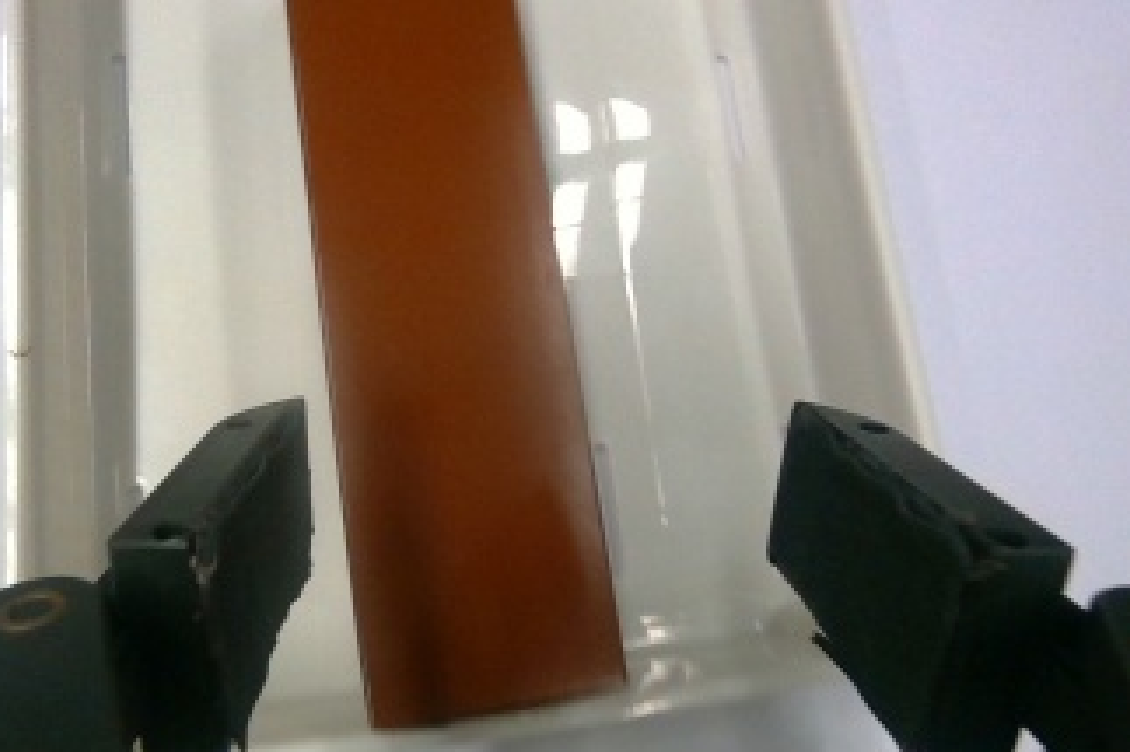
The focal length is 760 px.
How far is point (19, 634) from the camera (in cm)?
6.0
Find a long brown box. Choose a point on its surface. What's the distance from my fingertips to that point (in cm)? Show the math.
Where the fingertips would meet: at (527, 463), depth ≈ 11.2 cm
Long brown box: at (488, 617), depth ≈ 14.0 cm
Ahead = object depth − fingertip depth = 14.0 − 11.2 = 2.8 cm
Right of the fingertips ≈ -0.5 cm
Down from the fingertips ≈ 3.0 cm
Straight-line distance = √(ahead² + right² + down²) = √(2.8² + (-0.5)² + 3.0²) = 4.1 cm
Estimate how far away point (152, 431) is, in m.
0.190
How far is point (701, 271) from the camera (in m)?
0.220
